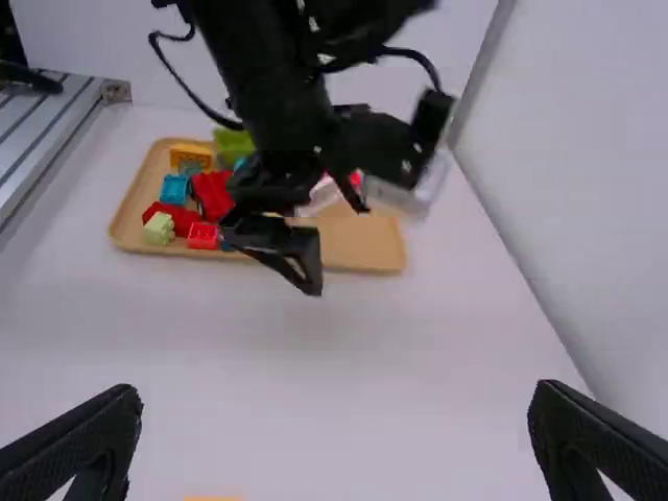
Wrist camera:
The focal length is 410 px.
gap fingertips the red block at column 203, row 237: 43.1 cm
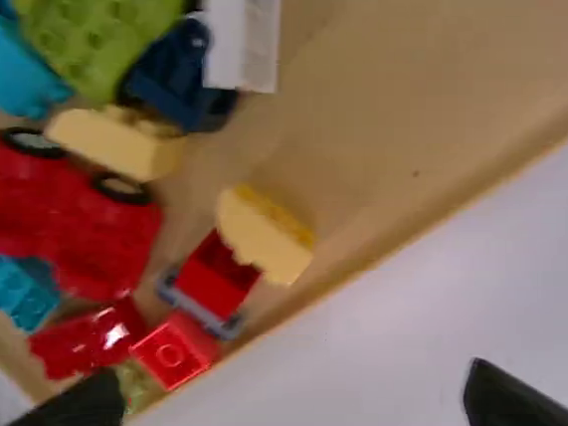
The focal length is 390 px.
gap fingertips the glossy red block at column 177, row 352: 12.9 cm
